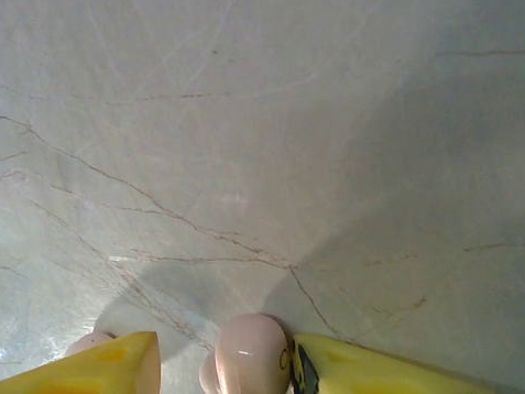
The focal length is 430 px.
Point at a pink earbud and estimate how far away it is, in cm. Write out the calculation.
Pixel: (244, 376)
Endpoints: (216, 347), (288, 380)
Size in the image = √((288 − 216)² + (380 − 347)²) = 79 px
True size ≈ 1.6 cm
Distance = focal length × true size ÷ size in the image = 430 × 1.6 ÷ 79 = 8.7 cm
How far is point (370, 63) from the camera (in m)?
0.063
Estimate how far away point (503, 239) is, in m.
0.062
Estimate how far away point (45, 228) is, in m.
0.128
